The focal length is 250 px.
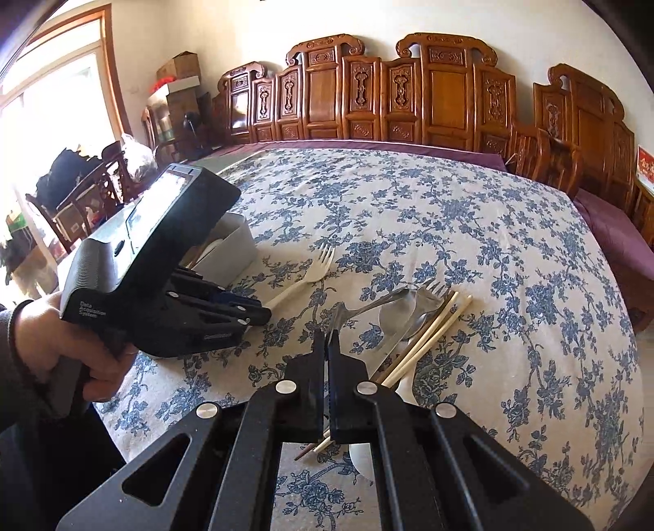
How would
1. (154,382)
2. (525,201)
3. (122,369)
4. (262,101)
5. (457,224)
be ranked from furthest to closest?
(262,101) → (525,201) → (457,224) → (154,382) → (122,369)

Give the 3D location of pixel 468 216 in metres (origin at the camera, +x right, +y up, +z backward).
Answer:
(0.227, 0.095, -0.346)

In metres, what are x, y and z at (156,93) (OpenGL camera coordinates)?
(-1.372, 1.482, -1.285)

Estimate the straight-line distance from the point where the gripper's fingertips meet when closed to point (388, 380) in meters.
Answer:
0.08

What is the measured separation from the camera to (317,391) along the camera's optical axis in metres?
0.08

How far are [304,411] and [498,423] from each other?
6.73 inches

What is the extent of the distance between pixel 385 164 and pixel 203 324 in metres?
0.54

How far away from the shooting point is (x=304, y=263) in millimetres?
306

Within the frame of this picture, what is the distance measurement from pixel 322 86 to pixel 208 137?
3.479ft

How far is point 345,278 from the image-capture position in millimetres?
277

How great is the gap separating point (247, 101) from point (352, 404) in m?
1.96

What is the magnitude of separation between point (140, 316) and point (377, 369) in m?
0.17

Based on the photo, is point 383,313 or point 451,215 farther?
point 451,215

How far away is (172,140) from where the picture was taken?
1.46 m

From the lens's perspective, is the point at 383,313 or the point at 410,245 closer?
the point at 383,313

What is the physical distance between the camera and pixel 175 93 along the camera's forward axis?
1334 millimetres

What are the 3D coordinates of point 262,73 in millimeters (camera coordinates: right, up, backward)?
(-431, 1379, -1268)

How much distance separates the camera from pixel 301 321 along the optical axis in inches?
9.52

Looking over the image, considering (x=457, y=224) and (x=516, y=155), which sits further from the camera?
(x=516, y=155)

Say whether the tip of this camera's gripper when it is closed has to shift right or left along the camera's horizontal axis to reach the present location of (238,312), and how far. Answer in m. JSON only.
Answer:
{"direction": "left", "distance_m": 0.069}

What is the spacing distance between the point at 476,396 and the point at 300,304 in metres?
0.19

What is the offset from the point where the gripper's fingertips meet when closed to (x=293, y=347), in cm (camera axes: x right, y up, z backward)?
(-3.0, -2.8, -9.1)

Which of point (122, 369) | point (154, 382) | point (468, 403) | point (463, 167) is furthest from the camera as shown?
point (463, 167)

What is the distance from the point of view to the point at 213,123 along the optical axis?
1672mm

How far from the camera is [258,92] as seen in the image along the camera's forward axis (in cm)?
136.3

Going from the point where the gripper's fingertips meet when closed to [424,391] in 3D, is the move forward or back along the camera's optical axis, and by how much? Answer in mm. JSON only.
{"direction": "forward", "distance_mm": 44}

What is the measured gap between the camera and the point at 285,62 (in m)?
1.19
